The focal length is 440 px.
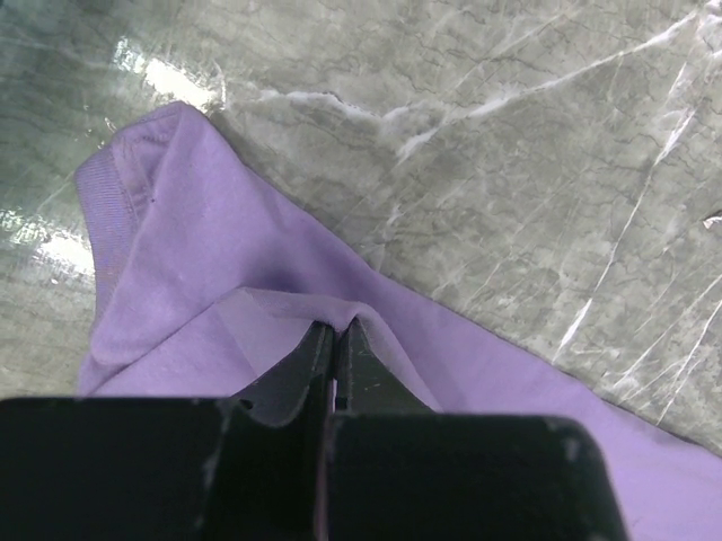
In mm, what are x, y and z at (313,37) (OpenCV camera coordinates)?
(-18, -94, 175)

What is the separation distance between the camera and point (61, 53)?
157 millimetres

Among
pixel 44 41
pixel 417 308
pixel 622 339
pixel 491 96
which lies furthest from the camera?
pixel 622 339

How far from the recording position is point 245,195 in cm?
18.1

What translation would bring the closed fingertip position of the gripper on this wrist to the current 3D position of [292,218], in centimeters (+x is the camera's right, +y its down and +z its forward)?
(-2.3, -4.1, 3.9)

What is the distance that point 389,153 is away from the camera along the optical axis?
0.197m

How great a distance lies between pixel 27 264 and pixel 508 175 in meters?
0.214

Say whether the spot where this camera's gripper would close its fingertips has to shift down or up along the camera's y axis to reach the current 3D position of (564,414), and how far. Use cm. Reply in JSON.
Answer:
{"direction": "down", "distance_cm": 6.8}

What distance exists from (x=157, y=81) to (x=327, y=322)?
11.5 cm

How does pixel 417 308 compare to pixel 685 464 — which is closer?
pixel 417 308

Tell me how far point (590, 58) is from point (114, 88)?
0.679 feet

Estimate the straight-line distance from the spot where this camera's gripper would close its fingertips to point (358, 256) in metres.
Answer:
0.061

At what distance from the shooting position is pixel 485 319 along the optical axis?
23.7cm

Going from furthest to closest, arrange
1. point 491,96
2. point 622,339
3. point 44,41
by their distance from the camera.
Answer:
1. point 622,339
2. point 491,96
3. point 44,41

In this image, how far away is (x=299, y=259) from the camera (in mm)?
196

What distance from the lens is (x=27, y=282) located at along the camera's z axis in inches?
6.98

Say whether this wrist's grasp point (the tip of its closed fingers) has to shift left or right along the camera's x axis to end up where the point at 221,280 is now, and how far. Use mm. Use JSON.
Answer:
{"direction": "left", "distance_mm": 54}

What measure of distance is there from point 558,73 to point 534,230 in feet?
0.245

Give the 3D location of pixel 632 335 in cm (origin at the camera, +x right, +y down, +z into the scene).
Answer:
(16.6, 3.8, 26.6)

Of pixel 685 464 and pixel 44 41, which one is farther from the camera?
pixel 685 464

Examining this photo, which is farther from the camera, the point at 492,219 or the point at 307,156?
the point at 492,219

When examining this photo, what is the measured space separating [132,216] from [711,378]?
363 mm

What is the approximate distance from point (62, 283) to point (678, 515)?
0.434 m

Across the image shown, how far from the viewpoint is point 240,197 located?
181mm

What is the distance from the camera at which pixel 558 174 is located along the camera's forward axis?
22.0 cm

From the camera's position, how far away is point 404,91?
0.190 m

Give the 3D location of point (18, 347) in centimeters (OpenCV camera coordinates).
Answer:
(-14.4, 3.1, 18.4)
